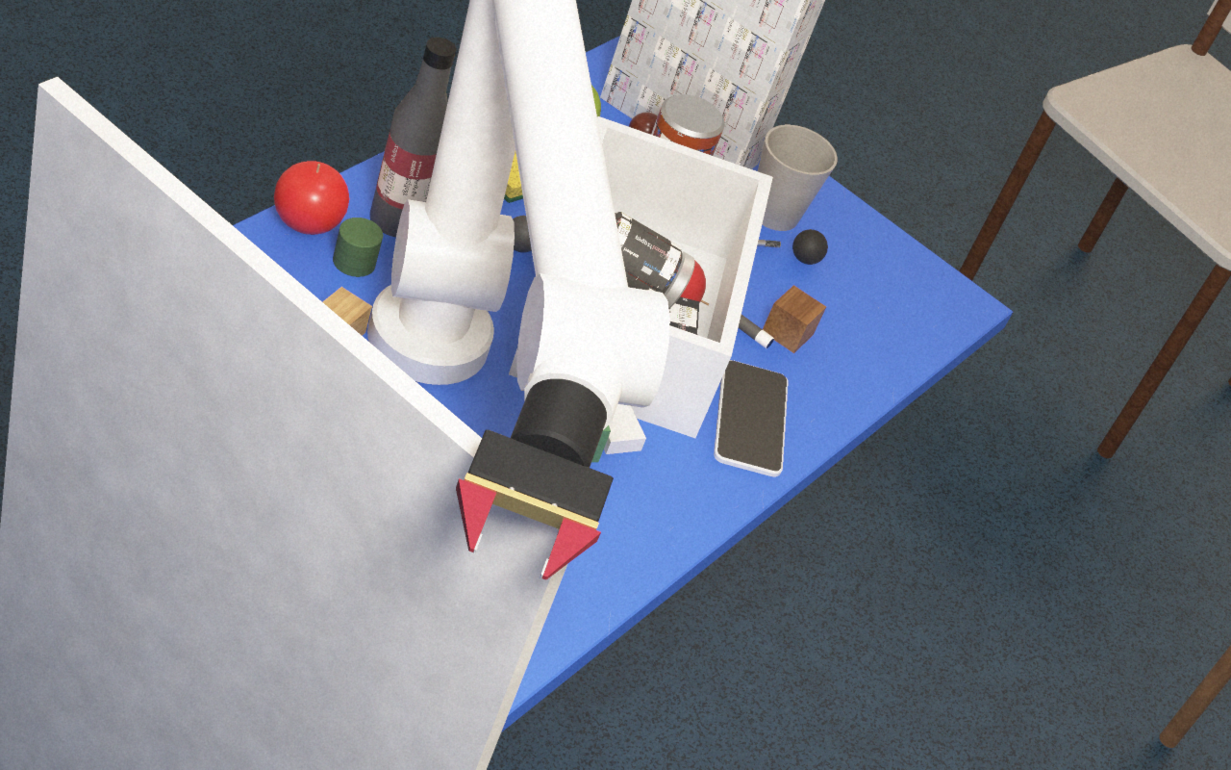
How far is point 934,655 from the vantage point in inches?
116.11

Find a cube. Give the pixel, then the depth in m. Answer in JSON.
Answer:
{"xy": [793, 319], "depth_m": 2.155}

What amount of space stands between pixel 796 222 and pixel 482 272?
52.9 centimetres

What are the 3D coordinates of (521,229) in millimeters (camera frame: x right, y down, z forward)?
(-100, -165, 2145)

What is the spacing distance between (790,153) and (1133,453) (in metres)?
1.310

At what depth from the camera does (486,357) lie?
2.028 meters

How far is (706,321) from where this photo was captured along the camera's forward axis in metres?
2.171

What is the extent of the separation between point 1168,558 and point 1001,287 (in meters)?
0.619

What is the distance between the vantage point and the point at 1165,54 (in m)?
3.402

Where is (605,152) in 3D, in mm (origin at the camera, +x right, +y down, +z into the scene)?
(-11, -252, 2190)

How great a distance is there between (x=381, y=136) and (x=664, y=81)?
118.9 cm

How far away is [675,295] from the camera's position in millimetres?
2021

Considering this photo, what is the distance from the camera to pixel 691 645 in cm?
284.1

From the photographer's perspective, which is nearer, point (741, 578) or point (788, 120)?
point (741, 578)

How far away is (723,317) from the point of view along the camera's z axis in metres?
2.036

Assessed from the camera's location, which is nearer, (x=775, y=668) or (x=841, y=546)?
(x=775, y=668)

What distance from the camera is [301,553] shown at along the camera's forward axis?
5.816 ft

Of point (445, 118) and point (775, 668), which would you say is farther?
point (775, 668)

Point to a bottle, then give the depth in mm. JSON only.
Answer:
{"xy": [414, 139], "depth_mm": 2045}
